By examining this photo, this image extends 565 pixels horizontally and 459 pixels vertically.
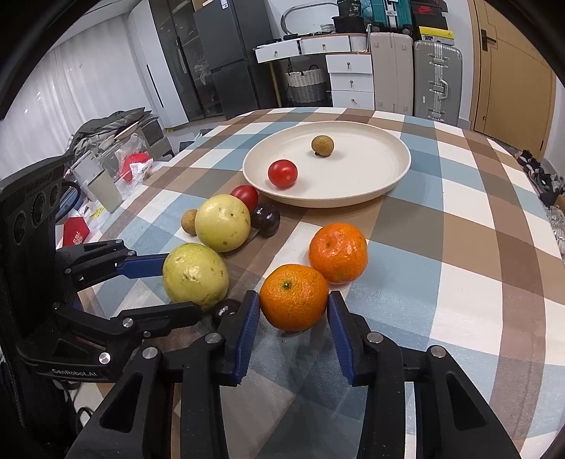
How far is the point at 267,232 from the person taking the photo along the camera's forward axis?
0.674 feet

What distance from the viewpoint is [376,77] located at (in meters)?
1.407

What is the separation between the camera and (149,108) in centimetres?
260.3

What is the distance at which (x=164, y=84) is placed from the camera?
2247 mm

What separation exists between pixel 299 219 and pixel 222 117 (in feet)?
10.504

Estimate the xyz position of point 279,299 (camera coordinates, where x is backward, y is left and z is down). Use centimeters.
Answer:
(-12.1, 0.8, 3.2)

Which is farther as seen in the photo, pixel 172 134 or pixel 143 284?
pixel 172 134

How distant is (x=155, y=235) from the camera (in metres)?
0.254

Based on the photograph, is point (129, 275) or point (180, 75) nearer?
point (129, 275)

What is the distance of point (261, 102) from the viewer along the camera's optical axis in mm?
1980

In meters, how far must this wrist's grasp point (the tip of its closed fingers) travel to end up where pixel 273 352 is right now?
0.044

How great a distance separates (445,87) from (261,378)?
2.296m

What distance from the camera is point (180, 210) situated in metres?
0.279

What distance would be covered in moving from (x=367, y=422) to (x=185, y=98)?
3.713m

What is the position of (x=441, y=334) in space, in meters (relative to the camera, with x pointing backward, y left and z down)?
(-0.120, -0.107, 0.066)

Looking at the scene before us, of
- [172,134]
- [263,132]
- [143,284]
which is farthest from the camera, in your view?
[172,134]

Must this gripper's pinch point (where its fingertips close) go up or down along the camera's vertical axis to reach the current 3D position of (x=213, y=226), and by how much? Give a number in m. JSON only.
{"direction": "up", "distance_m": 0.051}

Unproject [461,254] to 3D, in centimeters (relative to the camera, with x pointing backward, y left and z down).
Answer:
(-15.6, -15.6, 0.9)

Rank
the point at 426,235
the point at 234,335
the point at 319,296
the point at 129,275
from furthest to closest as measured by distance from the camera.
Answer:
the point at 426,235
the point at 129,275
the point at 319,296
the point at 234,335

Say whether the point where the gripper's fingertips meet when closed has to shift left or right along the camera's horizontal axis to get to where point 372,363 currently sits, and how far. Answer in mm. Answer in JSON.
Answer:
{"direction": "right", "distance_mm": 28}

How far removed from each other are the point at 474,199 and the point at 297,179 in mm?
231

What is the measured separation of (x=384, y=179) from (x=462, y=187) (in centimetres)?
11.4

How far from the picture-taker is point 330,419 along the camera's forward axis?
0.101 meters

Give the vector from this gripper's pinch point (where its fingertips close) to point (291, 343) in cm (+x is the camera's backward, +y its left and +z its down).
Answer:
(-1.2, 0.3, 3.3)

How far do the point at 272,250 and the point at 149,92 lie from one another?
4.234 m

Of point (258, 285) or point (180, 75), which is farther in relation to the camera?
point (180, 75)

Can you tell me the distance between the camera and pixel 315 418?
104 millimetres
